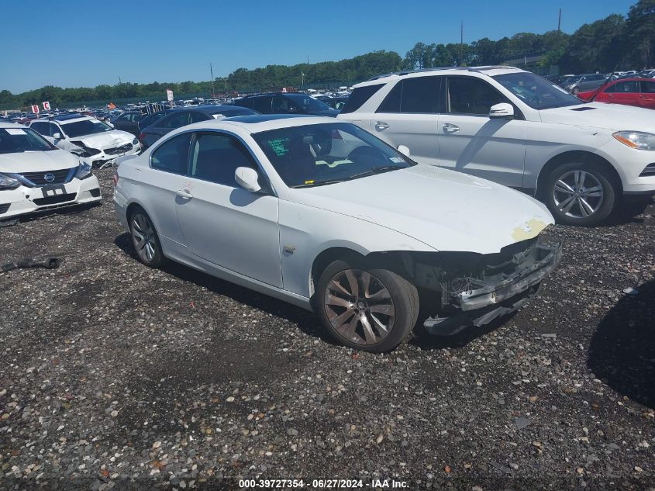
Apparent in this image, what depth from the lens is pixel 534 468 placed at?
2645mm

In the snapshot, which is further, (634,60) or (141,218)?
(634,60)

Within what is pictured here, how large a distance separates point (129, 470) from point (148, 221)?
3.23m

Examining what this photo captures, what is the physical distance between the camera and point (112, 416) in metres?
3.28

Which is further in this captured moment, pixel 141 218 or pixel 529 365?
pixel 141 218

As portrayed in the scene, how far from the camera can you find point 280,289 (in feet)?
13.6

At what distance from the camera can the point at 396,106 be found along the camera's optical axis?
769 centimetres

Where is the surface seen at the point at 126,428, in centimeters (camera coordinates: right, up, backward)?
(-124, -113, -315)

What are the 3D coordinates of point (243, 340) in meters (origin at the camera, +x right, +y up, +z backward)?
(-0.68, -0.76, -4.12)

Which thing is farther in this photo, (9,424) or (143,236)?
(143,236)

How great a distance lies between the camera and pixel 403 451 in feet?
9.23

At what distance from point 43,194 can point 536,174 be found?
7.31 m

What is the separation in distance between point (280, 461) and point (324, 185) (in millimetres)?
2127

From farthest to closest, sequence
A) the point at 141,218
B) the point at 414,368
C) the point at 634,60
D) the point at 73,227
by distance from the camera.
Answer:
the point at 634,60 > the point at 73,227 > the point at 141,218 > the point at 414,368

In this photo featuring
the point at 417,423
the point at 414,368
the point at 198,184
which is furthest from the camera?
the point at 198,184

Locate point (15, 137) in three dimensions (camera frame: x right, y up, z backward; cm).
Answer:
(-549, 190, -901)

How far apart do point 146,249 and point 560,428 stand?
14.6 ft

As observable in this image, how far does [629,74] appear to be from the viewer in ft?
120

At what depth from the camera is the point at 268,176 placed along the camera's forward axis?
13.6ft

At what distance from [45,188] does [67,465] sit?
641 centimetres

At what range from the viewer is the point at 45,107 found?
52.0 meters

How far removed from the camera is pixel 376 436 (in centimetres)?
294

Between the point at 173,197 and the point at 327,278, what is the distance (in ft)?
6.86
